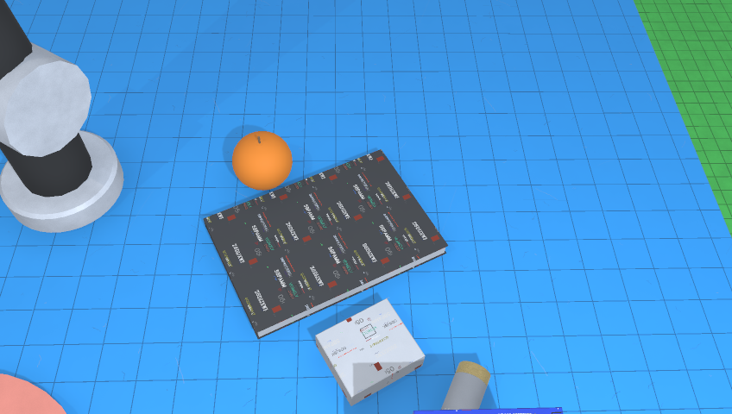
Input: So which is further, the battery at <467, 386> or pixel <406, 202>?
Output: Pixel <406, 202>
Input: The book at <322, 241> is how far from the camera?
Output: Around 73.5 centimetres
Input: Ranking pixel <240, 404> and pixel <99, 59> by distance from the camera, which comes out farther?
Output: Pixel <99, 59>
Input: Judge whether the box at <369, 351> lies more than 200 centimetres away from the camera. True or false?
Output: False
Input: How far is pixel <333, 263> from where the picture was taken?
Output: Around 71.9 centimetres
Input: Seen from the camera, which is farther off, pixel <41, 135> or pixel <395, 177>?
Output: Pixel <395, 177>
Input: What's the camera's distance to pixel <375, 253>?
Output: Around 72.8 centimetres
